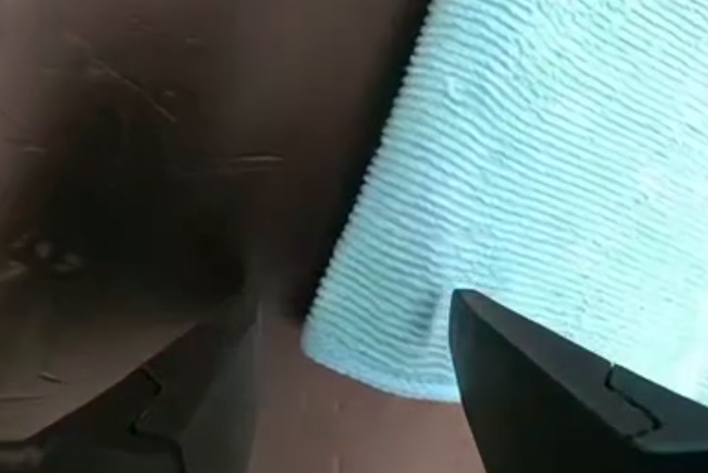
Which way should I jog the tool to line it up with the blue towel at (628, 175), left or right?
Right.

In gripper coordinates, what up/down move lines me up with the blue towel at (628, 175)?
2.1 cm up.

